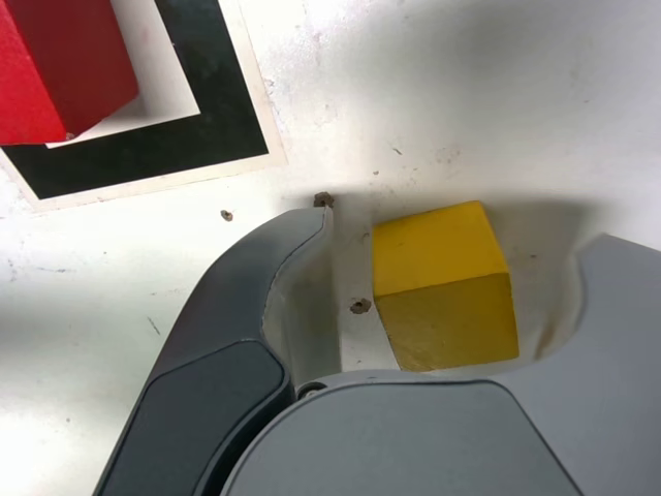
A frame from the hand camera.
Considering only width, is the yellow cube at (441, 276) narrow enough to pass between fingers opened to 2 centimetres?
No
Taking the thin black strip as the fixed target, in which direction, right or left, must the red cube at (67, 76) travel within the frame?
Right
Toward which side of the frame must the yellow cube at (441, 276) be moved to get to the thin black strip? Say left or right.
Left
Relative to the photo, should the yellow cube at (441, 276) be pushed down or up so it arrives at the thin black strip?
Up
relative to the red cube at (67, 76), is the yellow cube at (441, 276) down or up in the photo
Down
